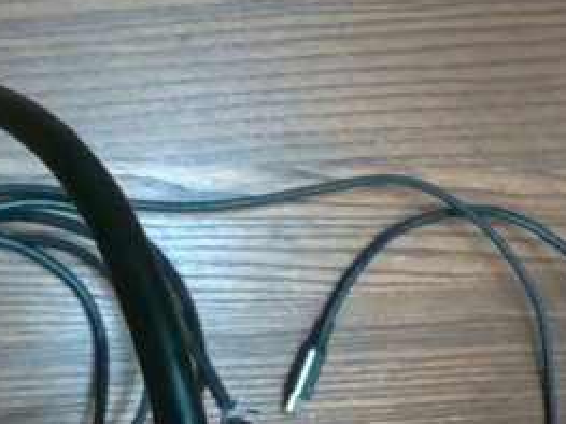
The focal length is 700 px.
Checking: how far is pixel (x=409, y=347) from my camera right now?
[A] 228 mm
[B] 324 mm
B

Checking: how far is pixel (x=102, y=82) from pixel (x=347, y=97)?
[A] 182 mm
[B] 115 mm
[C] 73 mm
B

Find the depth of pixel (x=229, y=287).
[A] 488 mm
[B] 298 mm
[C] 800 mm
B

I want to know how far pixel (x=347, y=97) is from the camera.
[A] 621 mm
[B] 335 mm
B

What distance is pixel (x=102, y=82) from the camera at?
[A] 634 mm
[B] 2979 mm
[C] 1375 mm
[D] 293 mm
D

Guess how far pixel (x=330, y=407) is from the lens.
[A] 147 mm
[B] 306 mm
[C] 634 mm
[D] 1314 mm
B

Quick one: depth of pixel (x=534, y=371)?
[A] 1442 mm
[B] 706 mm
[C] 346 mm
C

